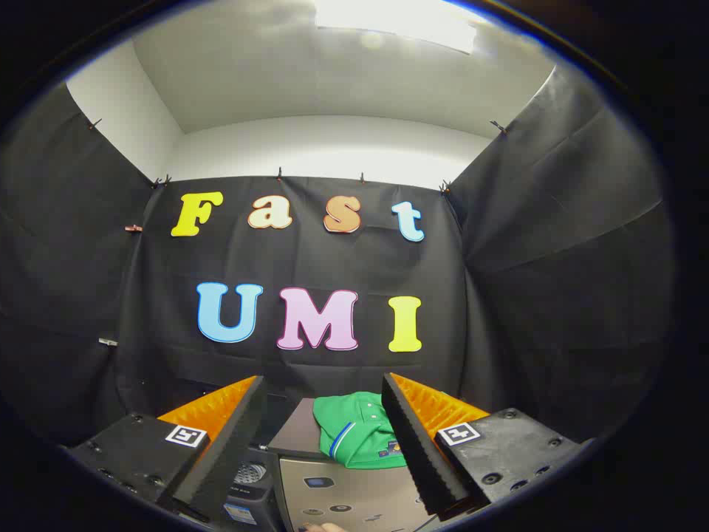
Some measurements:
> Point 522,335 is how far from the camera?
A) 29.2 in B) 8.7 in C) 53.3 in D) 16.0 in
A)
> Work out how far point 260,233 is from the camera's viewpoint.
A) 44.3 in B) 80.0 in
A)
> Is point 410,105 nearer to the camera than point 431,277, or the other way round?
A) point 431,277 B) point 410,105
A)
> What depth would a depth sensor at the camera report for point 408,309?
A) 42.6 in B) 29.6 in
A)
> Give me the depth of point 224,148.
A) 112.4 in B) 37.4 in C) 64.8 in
C)
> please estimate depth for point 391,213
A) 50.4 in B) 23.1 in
A)
